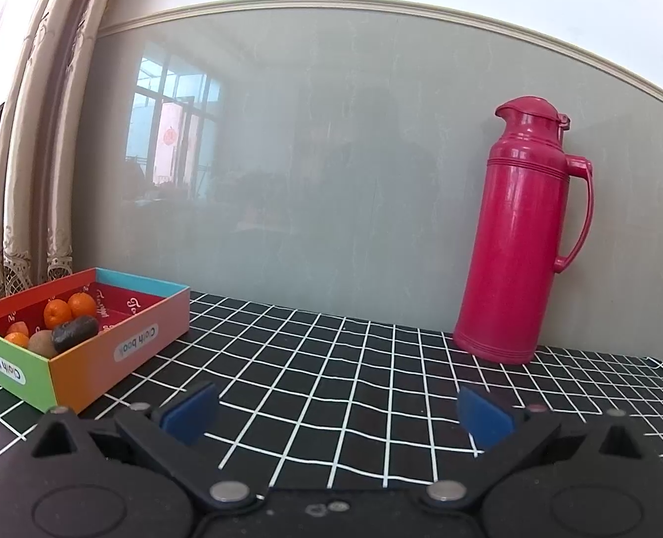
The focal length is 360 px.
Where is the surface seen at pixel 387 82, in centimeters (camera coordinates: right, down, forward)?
(8.9, -30.4, 53.9)

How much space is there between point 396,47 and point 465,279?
1.327 ft

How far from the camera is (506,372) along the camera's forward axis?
432 mm

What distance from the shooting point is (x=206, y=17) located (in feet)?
1.826

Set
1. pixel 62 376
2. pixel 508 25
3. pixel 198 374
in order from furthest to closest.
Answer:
pixel 508 25 → pixel 198 374 → pixel 62 376

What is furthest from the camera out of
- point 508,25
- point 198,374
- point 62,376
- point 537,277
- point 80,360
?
point 508,25

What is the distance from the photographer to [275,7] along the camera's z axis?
535 mm

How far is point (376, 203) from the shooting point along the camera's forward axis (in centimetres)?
57.3

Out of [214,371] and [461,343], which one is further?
[461,343]

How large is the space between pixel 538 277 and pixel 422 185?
8.94 inches

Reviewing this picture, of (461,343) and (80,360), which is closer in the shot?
(80,360)

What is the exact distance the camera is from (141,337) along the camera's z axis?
32.3cm

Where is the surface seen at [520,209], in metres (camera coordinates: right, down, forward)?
(0.249, -0.083, 0.439)

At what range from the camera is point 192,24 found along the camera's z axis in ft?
1.844

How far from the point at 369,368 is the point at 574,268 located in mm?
415

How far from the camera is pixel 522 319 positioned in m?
0.453

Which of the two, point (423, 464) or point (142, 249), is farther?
point (142, 249)

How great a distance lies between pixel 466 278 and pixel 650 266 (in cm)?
39.7

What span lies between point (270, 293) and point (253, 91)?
0.352 meters

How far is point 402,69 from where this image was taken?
1.745 ft

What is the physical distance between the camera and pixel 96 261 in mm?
668

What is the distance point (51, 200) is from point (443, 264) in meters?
0.750

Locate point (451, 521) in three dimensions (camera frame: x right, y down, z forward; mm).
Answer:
(19, 39, 45)
